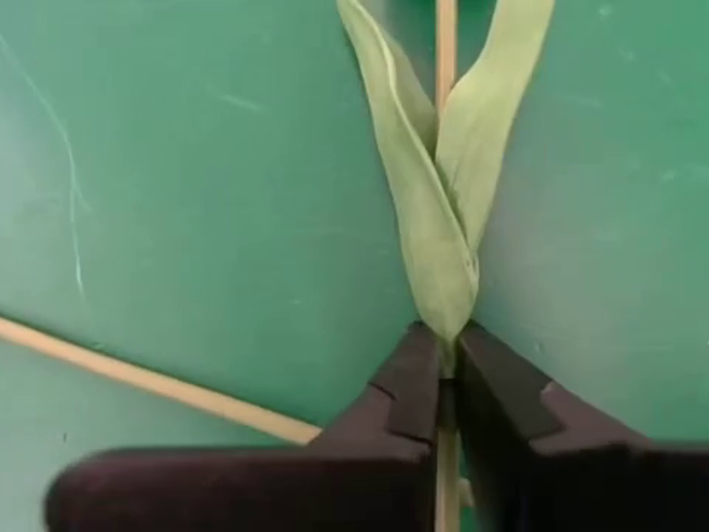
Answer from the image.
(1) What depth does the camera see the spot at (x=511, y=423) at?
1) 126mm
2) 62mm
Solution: 2
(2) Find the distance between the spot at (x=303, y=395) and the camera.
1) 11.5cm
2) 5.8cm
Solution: 1
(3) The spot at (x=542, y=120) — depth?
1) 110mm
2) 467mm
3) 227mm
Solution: 1
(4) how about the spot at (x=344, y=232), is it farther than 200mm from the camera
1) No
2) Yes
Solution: 1
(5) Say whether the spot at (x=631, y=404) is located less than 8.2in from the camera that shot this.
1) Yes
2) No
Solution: 1
